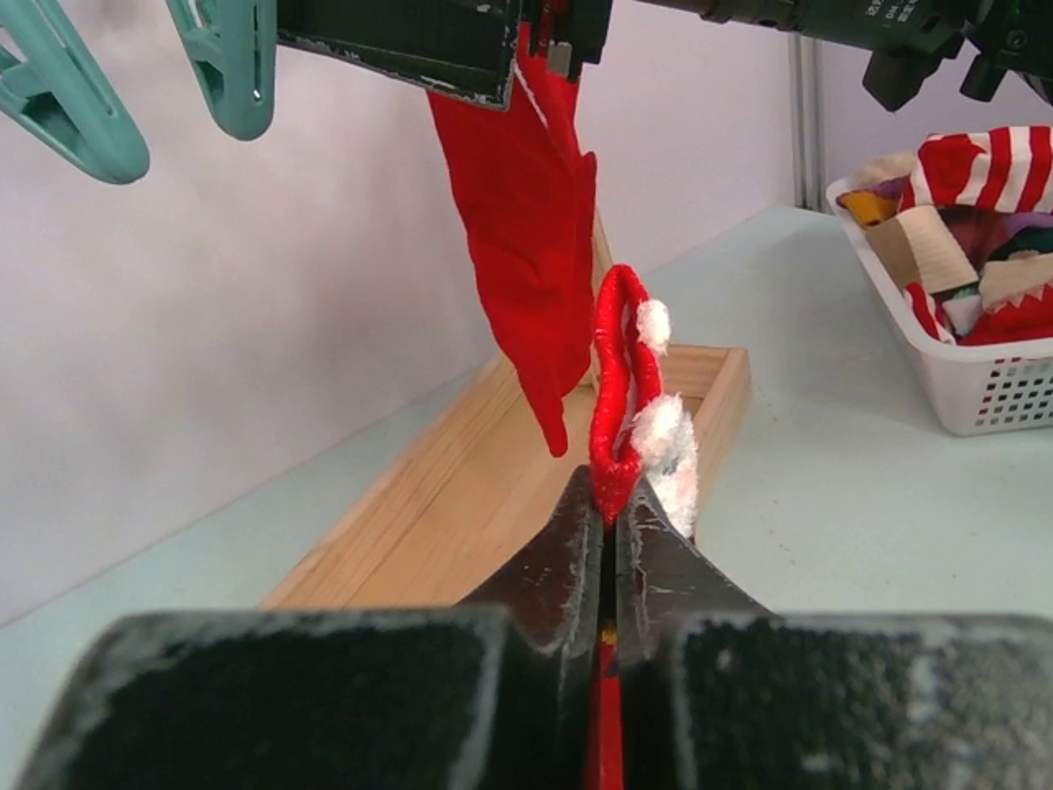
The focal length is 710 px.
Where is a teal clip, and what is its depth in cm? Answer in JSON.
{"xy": [48, 89], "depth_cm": 15.8}
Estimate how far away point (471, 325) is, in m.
0.74
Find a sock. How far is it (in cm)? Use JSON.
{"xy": [1015, 168], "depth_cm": 55.3}
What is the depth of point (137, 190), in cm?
51.7
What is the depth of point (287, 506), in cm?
62.7
